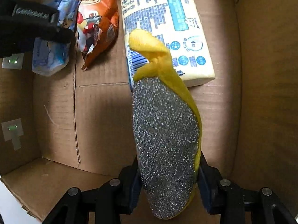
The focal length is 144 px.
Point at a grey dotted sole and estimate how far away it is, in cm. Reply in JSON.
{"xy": [166, 137], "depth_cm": 7.5}
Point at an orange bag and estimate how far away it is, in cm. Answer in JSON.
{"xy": [98, 22], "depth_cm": 9.6}
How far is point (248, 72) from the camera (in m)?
0.124
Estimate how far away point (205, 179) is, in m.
0.081
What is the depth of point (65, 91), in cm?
15.8
